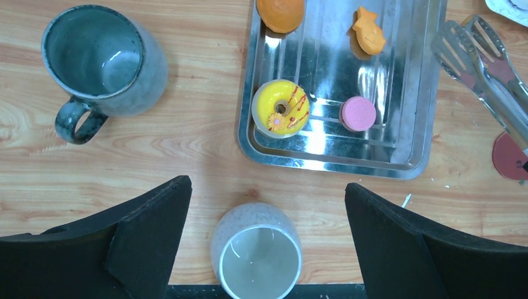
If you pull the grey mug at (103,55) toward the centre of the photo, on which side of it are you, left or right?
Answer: Right.
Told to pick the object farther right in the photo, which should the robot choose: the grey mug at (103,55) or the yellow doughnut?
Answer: The yellow doughnut.
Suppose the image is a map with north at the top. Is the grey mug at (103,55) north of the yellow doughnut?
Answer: Yes.
